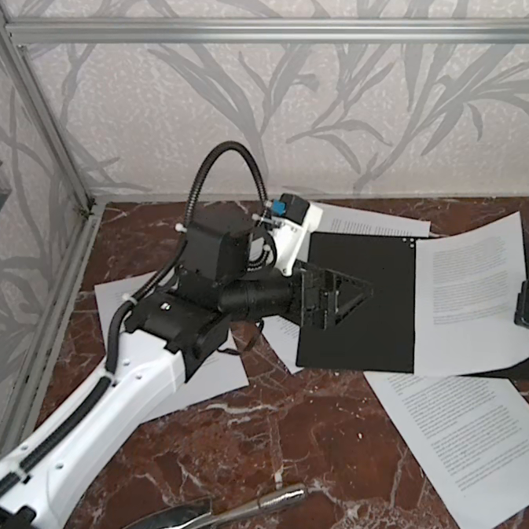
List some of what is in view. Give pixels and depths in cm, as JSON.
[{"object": "paper sheet", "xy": [488, 452], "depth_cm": 89.8}]
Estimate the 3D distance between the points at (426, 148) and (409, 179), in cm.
8.6
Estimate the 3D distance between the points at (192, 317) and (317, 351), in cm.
46.8
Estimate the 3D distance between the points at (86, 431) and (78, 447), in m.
0.014
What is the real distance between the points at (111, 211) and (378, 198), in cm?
57.1
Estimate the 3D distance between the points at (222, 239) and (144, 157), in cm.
70.7
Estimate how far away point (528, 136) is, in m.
1.169
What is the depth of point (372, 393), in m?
0.954
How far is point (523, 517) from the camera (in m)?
0.835
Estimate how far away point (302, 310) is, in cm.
65.8
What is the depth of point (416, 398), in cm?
95.4
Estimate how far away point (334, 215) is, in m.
1.211
